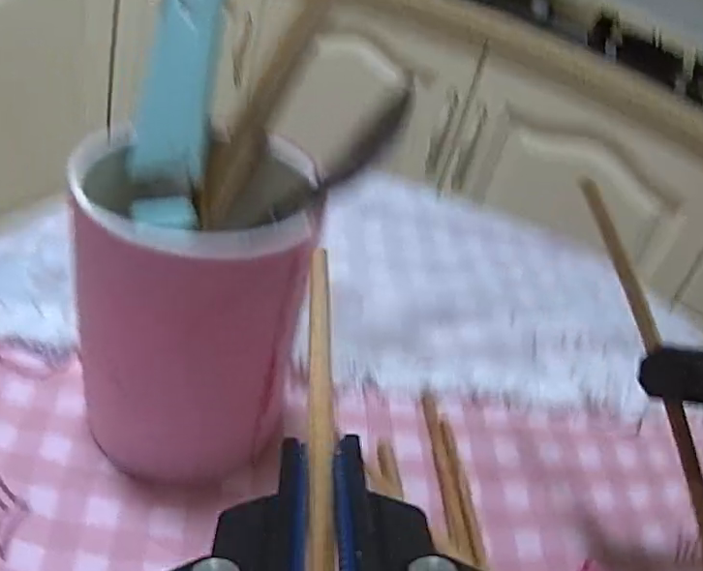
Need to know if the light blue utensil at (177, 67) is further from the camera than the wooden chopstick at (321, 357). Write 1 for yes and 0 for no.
1

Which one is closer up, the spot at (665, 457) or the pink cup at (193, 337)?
Comparing the spot at (665, 457) with the pink cup at (193, 337), the nearer to the camera is the pink cup at (193, 337).

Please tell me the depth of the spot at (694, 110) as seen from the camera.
In camera coordinates, the spot at (694, 110) has a depth of 27.3 in.

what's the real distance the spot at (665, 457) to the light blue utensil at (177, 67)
Between the spot at (665, 457) and the light blue utensil at (177, 67), the distance is 11.7 in.

